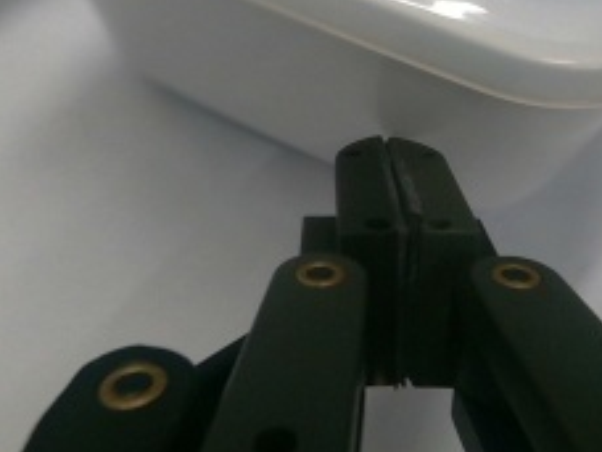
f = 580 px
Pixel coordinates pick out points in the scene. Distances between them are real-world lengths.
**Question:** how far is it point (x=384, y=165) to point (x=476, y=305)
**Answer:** ~3.6 cm

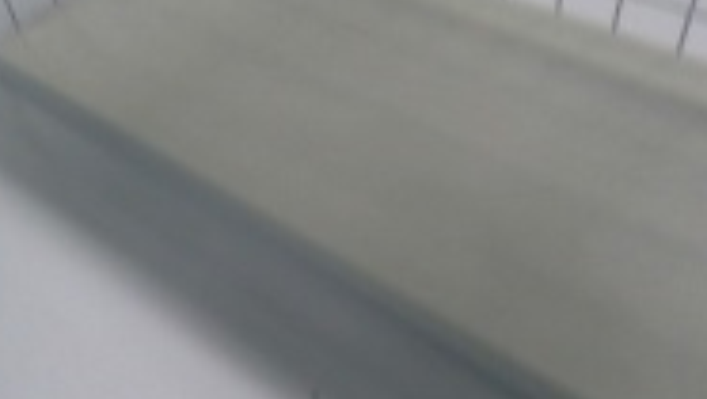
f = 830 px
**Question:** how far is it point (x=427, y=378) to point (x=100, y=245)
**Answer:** ~13.3 cm

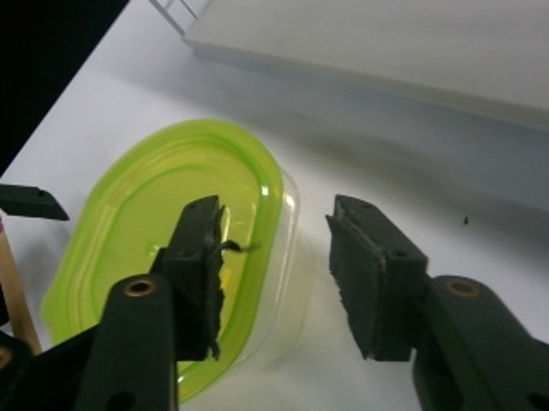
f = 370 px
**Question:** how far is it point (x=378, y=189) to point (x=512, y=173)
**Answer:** ~4.7 cm

